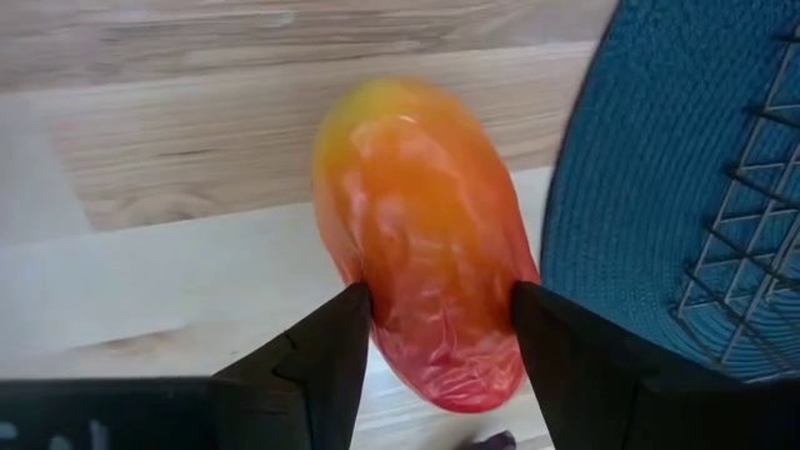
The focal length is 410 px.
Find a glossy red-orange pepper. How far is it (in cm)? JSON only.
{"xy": [418, 208], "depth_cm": 9.9}
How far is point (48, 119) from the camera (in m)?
0.11
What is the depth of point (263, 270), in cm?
13.9
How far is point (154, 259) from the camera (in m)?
0.13
